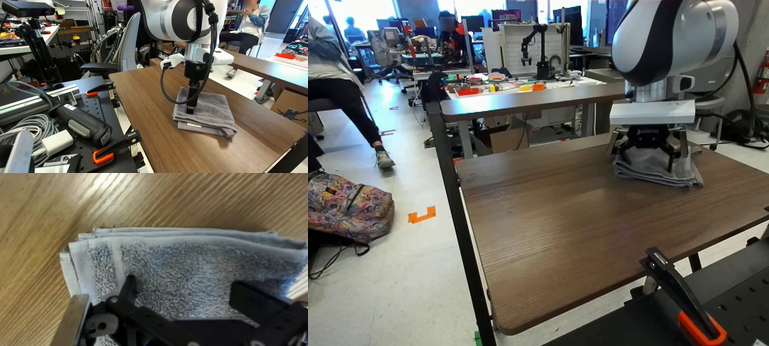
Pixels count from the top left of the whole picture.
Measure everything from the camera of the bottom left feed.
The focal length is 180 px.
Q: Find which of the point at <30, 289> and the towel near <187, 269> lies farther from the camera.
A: point at <30, 289>
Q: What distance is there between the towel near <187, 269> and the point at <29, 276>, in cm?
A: 14.7
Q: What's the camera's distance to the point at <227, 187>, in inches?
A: 4.6
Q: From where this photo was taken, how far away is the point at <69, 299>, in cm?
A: 17.0
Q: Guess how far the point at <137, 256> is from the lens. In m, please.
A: 0.139
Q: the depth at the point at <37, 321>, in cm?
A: 18.7
